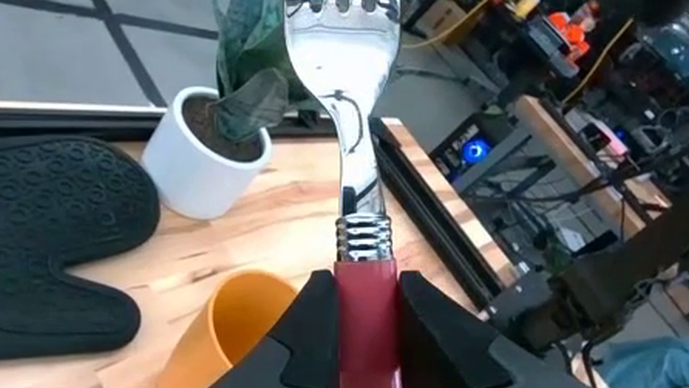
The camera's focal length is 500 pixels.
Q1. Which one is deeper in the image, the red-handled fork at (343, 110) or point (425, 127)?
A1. Point (425, 127), by depth.

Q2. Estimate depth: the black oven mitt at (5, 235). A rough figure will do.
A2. 31 centimeters or so.

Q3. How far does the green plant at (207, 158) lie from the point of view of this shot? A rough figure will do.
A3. I'd say 40 centimeters.

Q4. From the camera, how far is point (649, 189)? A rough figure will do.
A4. Depth: 204 centimeters.

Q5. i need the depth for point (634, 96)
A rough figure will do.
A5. Roughly 401 centimeters from the viewpoint.

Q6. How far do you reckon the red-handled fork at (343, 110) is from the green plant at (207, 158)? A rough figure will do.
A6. approx 31 centimeters

